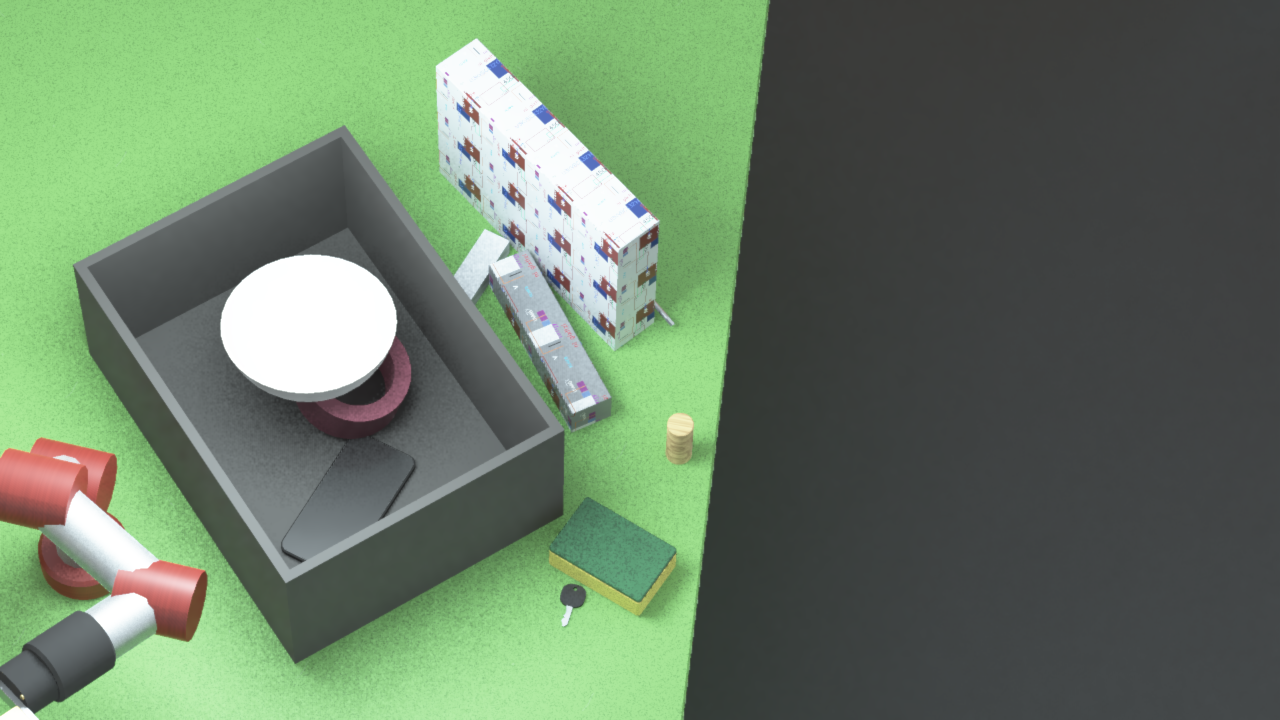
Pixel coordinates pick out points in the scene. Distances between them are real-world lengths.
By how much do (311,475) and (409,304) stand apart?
0.671 feet

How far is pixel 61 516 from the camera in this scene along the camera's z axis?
3.572 m

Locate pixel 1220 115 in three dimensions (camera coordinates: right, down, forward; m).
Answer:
(0.707, -0.298, 4.892)

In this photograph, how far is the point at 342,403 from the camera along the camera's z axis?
12.695ft

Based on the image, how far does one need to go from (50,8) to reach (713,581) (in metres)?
1.006

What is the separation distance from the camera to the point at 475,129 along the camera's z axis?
393.1 cm

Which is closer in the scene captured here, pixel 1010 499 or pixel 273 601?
pixel 273 601

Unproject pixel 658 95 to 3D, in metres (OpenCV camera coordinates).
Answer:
(0.019, -0.272, 4.136)

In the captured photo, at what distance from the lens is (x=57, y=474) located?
3577 millimetres

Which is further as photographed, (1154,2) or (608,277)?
(1154,2)

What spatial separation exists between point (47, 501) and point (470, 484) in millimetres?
398

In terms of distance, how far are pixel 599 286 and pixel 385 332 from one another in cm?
22.0

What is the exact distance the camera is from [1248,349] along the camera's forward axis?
15.510ft

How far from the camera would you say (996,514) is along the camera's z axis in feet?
15.123

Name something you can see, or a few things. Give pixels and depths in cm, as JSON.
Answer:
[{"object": "box", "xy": [547, 194], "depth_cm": 387.9}, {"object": "block", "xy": [480, 263], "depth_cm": 400.4}]

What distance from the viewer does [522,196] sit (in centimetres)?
393.5

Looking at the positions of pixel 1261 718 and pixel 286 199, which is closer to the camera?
pixel 286 199

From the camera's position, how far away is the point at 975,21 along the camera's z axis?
4.953 meters
